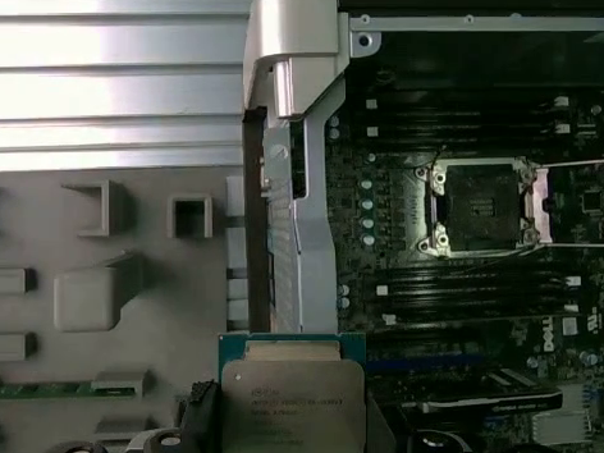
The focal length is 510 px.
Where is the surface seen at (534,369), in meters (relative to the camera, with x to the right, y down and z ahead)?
(0.178, 0.109, 0.409)

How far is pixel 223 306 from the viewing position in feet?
1.261

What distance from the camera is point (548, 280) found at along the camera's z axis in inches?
15.88

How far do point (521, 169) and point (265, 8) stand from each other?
261mm

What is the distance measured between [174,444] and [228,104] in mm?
314

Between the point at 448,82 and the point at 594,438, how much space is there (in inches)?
11.68

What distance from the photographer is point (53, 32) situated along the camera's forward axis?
0.366 metres

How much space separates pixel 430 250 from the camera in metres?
0.393

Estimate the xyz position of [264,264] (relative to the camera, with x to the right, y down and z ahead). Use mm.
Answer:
(-28, 28, 376)

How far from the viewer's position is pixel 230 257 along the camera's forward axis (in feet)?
1.279

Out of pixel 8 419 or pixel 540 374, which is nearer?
pixel 8 419

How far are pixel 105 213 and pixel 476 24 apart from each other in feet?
0.813

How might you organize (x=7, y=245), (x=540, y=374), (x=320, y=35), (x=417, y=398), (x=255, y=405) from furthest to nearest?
(x=540, y=374) → (x=7, y=245) → (x=417, y=398) → (x=320, y=35) → (x=255, y=405)

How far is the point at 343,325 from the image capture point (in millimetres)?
384

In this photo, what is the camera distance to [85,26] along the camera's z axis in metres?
0.370

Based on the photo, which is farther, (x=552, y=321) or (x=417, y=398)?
(x=552, y=321)

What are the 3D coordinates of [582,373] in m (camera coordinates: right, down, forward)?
(0.217, 0.113, 0.415)

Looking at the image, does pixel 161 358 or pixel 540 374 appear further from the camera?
pixel 540 374

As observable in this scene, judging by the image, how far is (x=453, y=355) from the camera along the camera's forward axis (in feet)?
1.298

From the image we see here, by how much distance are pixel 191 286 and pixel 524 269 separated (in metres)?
0.254

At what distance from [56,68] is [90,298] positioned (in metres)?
0.221

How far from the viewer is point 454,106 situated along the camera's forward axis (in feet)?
1.289

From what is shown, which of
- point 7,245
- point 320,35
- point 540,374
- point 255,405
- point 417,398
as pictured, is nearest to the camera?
point 255,405
